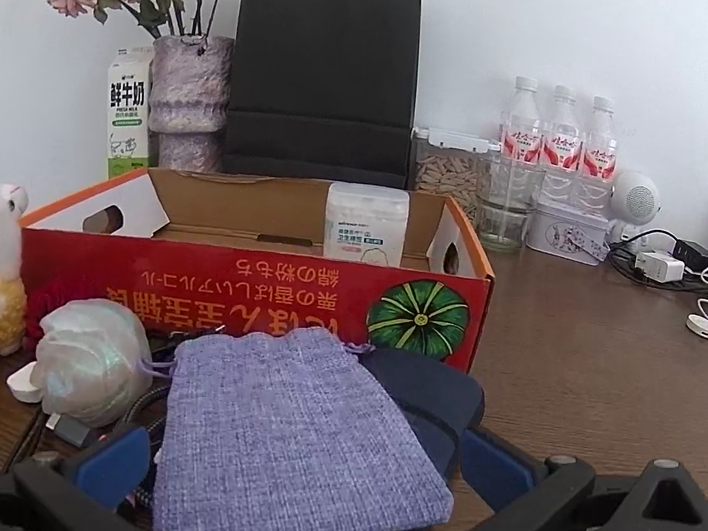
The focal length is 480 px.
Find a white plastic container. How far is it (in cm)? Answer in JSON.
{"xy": [367, 218], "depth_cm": 36.3}
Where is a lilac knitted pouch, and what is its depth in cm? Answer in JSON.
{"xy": [285, 447], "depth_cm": 16.4}
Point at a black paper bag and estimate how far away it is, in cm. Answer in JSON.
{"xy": [324, 73], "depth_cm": 56.4}
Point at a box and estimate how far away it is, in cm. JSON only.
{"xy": [192, 250], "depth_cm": 27.0}
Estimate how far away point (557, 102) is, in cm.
56.2
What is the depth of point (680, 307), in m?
0.44
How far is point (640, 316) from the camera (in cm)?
40.3
